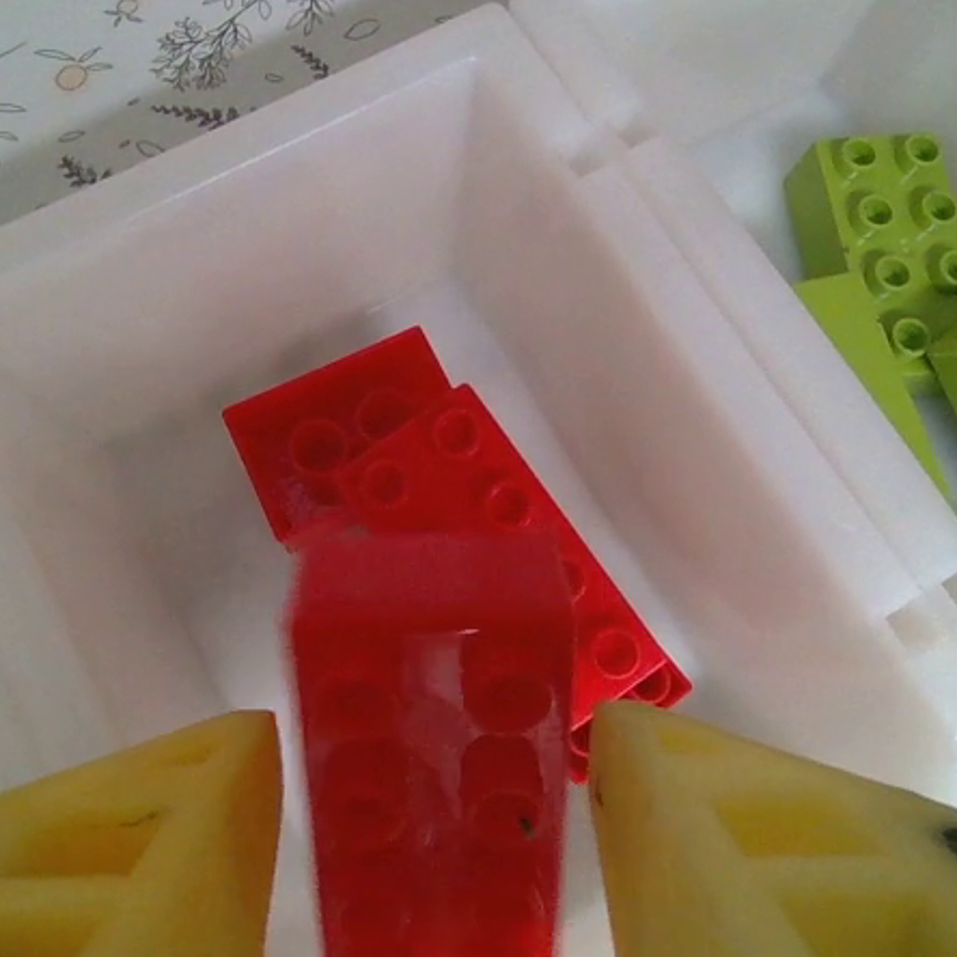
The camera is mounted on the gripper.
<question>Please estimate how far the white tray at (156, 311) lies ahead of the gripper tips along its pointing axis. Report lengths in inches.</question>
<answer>3.3 inches</answer>
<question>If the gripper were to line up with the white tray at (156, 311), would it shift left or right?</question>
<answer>Left</answer>
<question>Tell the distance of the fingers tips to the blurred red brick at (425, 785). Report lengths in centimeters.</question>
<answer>0.6 centimeters</answer>
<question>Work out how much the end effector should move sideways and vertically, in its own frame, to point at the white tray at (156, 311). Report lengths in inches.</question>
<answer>Left: 2.1 inches, up: 1.0 inches</answer>
